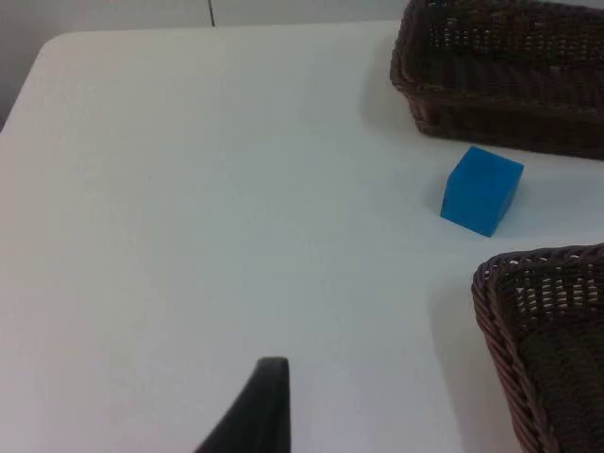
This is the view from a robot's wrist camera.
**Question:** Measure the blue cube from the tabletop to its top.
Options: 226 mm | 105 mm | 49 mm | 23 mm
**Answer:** 49 mm

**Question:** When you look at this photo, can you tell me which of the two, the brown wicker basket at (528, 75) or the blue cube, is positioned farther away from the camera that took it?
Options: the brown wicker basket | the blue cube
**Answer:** the brown wicker basket

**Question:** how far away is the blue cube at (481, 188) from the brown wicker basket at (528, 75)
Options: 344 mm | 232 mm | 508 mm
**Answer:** 232 mm

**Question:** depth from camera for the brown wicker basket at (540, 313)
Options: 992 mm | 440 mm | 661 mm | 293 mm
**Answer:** 440 mm

